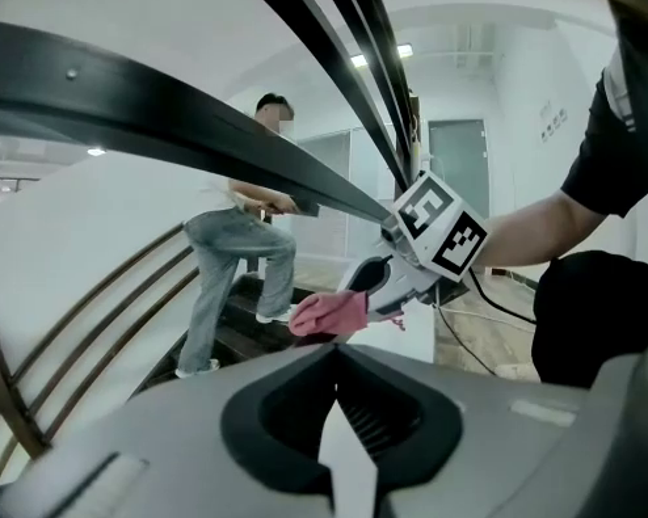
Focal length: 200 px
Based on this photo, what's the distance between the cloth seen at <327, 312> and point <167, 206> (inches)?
51.8 in
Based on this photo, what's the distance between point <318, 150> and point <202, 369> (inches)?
134.9 in
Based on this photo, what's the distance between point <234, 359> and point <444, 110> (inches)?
142.9 in
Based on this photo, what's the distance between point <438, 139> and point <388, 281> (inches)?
120.1 in
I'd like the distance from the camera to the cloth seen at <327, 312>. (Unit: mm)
Approximately 210 mm.
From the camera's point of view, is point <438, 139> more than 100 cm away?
yes
